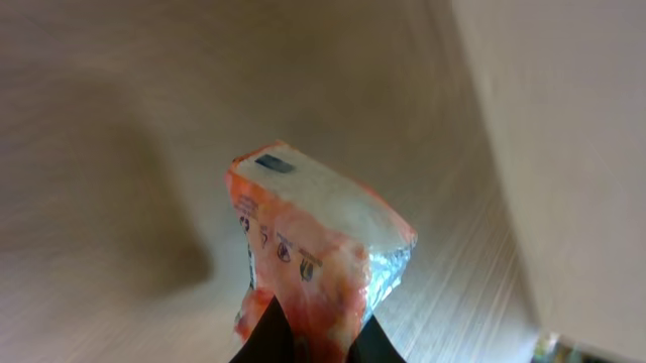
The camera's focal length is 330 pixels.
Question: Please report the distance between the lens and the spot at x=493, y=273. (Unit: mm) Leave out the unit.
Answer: 341

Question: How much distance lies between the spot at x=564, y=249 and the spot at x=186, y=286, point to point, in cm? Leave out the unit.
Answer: 40.5

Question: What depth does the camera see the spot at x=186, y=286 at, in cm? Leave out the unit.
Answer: 13.4

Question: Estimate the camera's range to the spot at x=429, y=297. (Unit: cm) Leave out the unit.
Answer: 25.8

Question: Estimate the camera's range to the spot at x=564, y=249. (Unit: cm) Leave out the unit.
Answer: 36.5

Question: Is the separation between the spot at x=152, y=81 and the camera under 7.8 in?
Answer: Yes.

